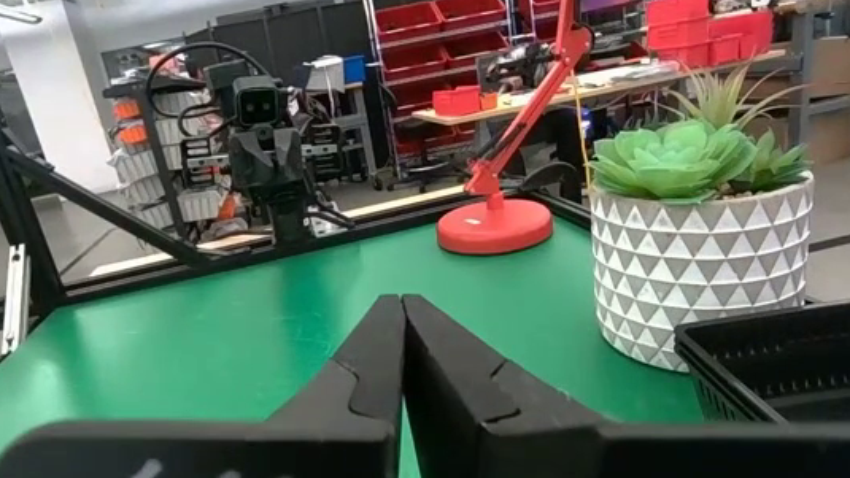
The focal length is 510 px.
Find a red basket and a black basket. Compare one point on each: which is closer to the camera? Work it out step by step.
Red basket: pixel (475, 8), depth ~ 386.1 cm
Black basket: pixel (768, 359), depth ~ 28.5 cm
Comparison: 28.5 < 386.1
Answer: black basket
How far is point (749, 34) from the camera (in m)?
2.828
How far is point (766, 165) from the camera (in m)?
0.309
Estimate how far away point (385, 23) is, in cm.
386.3
